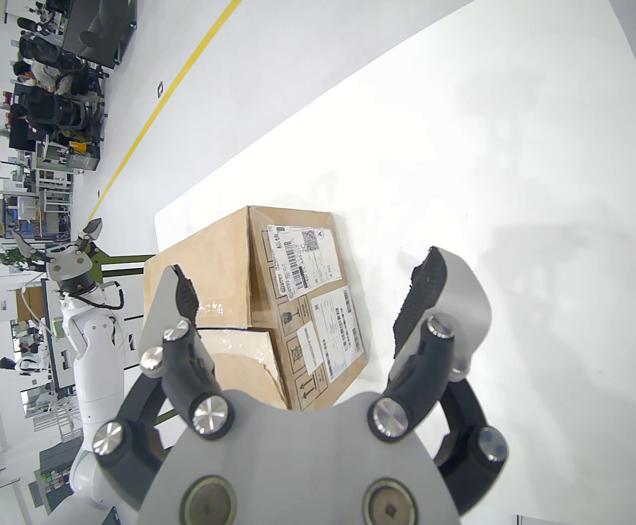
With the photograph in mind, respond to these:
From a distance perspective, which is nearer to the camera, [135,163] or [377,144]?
[377,144]

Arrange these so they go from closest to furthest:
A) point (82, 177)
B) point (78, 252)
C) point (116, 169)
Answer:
point (78, 252), point (116, 169), point (82, 177)

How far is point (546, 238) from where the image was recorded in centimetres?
21.4

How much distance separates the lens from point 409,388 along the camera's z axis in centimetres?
6.3

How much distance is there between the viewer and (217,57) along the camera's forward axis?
157.0 centimetres

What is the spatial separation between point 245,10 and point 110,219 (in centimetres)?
333.6

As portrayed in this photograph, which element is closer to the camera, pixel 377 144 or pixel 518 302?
pixel 518 302

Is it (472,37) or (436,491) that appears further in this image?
(472,37)

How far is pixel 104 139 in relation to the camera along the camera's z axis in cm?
343.8

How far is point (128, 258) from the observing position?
88.6 centimetres

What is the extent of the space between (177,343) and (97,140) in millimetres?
5031

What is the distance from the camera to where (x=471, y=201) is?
0.25 m

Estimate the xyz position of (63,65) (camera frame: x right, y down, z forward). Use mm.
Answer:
(-3330, -2570, 2887)

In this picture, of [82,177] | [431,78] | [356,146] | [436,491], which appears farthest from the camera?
[82,177]

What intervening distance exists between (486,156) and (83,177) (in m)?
5.67

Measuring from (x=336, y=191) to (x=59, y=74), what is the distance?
4.99 metres

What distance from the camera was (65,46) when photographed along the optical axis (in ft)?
8.14

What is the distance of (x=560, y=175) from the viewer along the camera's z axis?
0.20m

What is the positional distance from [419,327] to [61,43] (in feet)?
15.26

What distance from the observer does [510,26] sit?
0.679ft

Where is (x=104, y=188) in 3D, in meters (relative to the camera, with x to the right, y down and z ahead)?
(-3.021, -0.961, 3.429)

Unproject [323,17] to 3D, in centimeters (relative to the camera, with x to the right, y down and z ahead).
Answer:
(7.9, -109.1, 103.3)

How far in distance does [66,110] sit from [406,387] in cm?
499.2
